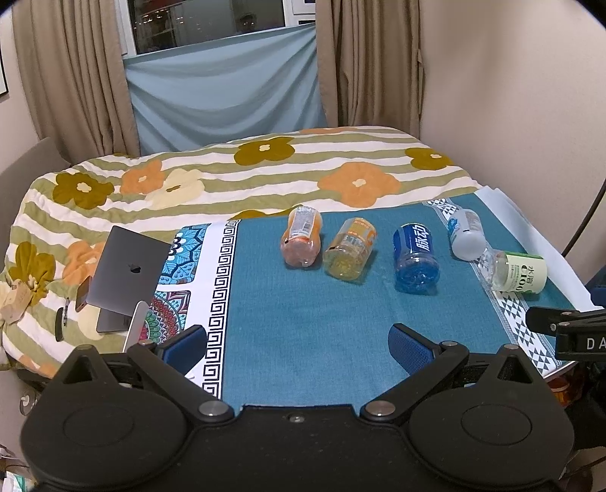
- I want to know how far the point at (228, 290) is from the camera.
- 41.7 cm
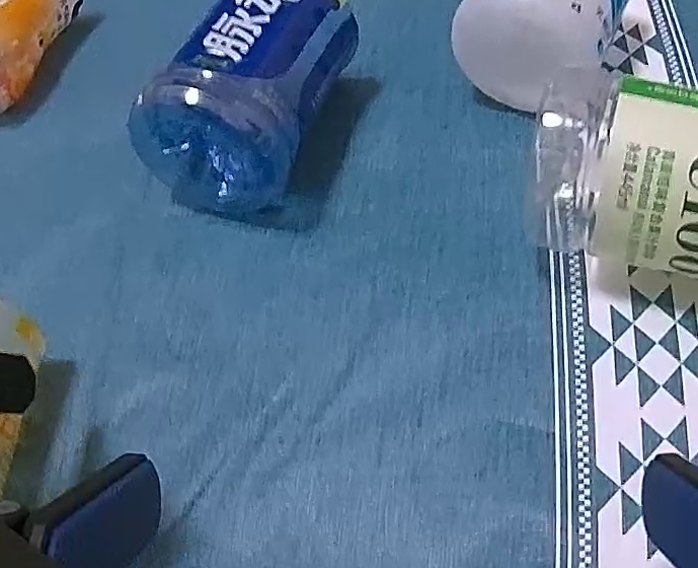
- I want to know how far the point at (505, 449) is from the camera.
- 23.0 cm
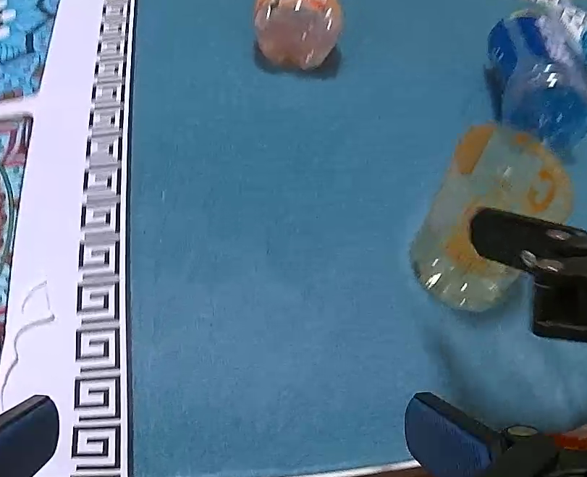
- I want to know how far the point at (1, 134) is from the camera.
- 30.5 cm
